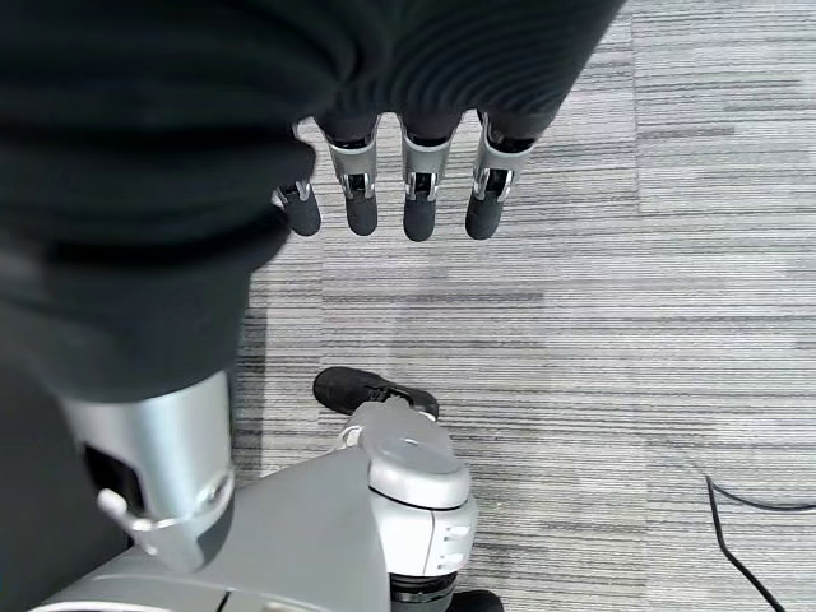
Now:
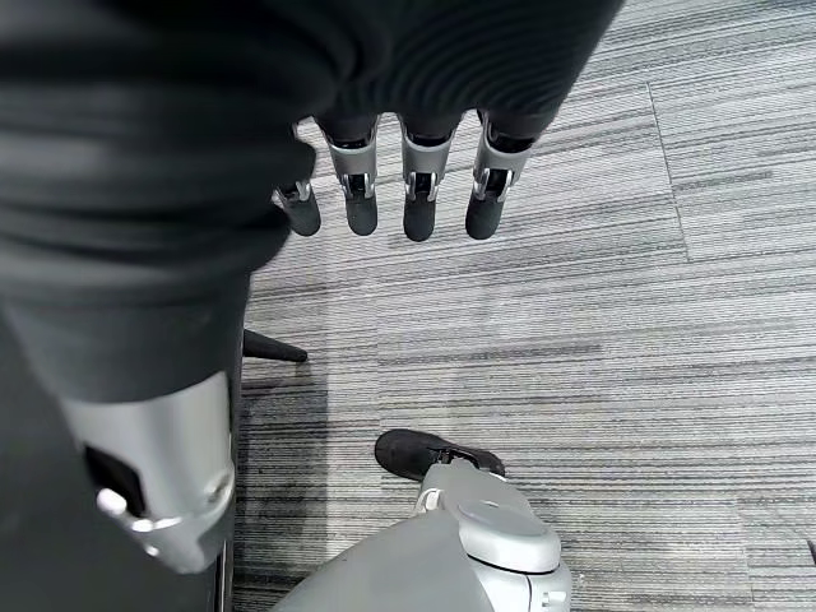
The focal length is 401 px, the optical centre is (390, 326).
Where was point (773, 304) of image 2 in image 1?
[710, 263]
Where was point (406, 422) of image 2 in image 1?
[346, 360]
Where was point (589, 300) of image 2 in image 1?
[538, 247]
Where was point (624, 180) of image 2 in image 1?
[590, 122]
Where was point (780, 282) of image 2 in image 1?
[721, 242]
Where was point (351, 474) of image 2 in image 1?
[288, 409]
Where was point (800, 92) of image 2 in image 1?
[777, 46]
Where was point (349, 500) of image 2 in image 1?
[285, 433]
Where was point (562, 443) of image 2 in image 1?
[496, 385]
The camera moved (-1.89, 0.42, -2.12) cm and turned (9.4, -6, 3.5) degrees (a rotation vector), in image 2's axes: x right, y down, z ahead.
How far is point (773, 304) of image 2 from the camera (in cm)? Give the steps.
In image 1: (710, 263)
Lens distortion: small
Corrected for the turn = (710, 263) rotated by (-9.4, 6, -3.5) degrees = (776, 304)
Parallax in x = 776 − 773 = 3 px, too small to triangulate
Depth by eye ≈ 51.2 cm
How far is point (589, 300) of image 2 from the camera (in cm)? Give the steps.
In image 1: (538, 247)
Lens distortion: small
Corrected for the turn = (538, 247) rotated by (-9.4, 6, -3.5) degrees = (581, 301)
Parallax in x = 581 − 589 = -8 px, too small to triangulate
Depth by eye ≈ 56.7 cm
